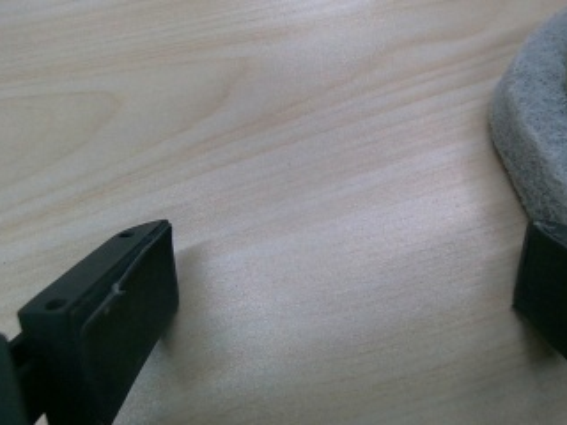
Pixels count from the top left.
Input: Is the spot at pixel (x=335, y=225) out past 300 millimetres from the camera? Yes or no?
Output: no
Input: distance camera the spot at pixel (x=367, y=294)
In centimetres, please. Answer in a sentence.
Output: From where the picture was taken, the spot at pixel (x=367, y=294) is about 9.9 centimetres away.
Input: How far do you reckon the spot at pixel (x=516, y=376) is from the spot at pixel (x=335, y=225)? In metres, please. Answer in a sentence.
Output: As the crow flies, the spot at pixel (x=516, y=376) to the spot at pixel (x=335, y=225) is 0.058 metres.
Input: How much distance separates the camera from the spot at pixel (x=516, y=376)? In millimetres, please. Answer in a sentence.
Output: The spot at pixel (x=516, y=376) is at a depth of 90 millimetres.
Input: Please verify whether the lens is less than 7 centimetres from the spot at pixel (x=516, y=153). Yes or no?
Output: no
